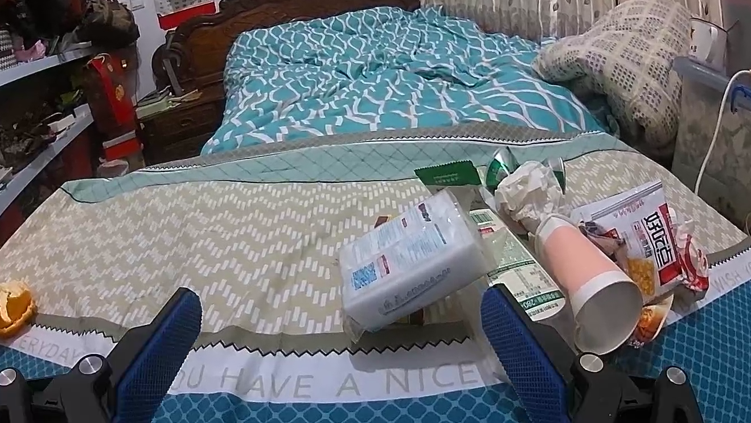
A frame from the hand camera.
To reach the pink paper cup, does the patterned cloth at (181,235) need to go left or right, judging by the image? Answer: Right
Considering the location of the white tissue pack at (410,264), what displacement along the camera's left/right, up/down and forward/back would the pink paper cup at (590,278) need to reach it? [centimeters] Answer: 9.8 centimetres to the left, 0.5 centimetres up, 4.9 centimetres forward
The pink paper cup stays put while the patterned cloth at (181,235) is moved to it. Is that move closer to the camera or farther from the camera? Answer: Closer
